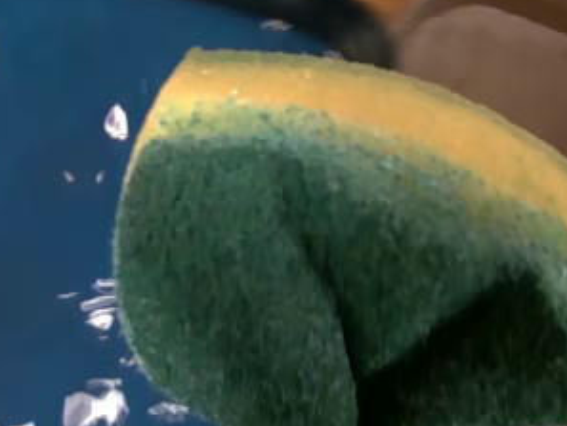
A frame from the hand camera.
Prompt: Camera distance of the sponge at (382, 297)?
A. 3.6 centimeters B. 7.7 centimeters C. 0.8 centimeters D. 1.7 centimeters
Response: B

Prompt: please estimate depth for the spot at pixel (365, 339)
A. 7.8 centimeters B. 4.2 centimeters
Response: A

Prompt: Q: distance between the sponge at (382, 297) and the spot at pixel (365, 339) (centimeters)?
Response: 0.6 centimeters

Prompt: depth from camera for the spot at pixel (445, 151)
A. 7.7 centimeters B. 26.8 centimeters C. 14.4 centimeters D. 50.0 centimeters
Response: A

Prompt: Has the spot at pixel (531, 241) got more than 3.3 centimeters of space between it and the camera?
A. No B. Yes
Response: B

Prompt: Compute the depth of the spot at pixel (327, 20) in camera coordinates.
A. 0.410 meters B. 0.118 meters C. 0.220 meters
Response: C

